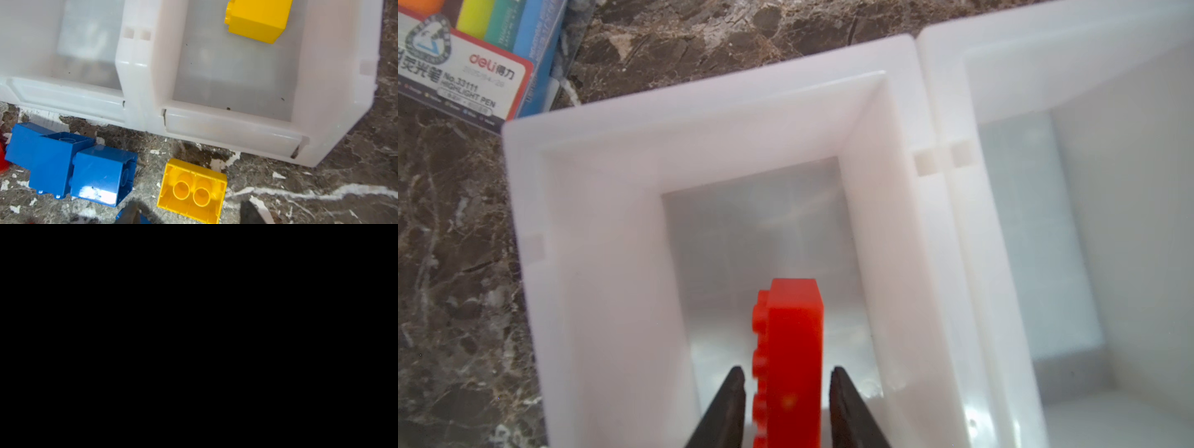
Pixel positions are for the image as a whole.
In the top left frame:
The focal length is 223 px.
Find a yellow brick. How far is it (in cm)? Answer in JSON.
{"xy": [192, 191], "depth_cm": 17.0}
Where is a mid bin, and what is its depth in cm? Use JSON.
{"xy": [65, 95], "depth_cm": 16.3}
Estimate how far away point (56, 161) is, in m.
0.174
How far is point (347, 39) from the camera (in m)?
0.116
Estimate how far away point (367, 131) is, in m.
0.175
